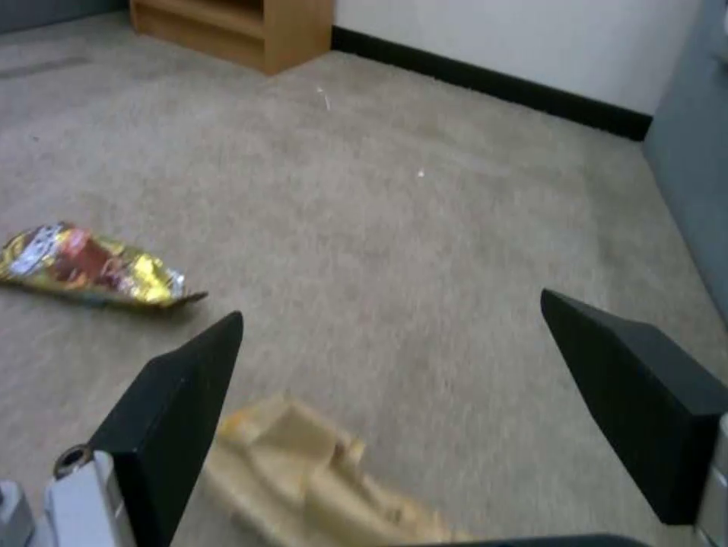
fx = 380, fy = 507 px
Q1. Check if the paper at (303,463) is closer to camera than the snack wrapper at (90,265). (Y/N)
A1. Y

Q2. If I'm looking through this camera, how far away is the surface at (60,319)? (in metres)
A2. 0.316 metres

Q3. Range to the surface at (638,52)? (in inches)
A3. 32.8 inches

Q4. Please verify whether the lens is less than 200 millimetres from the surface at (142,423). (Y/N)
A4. Y

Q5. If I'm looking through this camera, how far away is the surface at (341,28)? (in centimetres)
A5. 106.4 centimetres

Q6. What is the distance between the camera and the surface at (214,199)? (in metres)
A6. 0.474 metres

